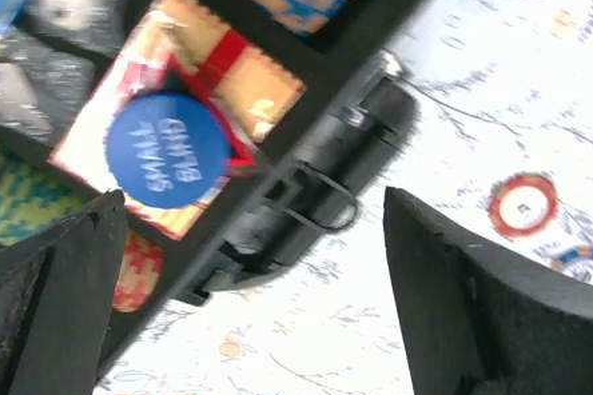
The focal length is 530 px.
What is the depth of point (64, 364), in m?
0.103
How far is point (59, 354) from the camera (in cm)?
10.1
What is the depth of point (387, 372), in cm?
34.3
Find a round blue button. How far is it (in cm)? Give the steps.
Position in the image: (167, 143)
Opposite edges: (124, 109), (207, 192)
Apparent span = sqrt((207 - 124)**2 + (192 - 109)**2) = 117 px
True span ~ 4.6 cm
Distance = focal length * true span / apparent span = 530 * 4.6 / 117 = 20.8 cm
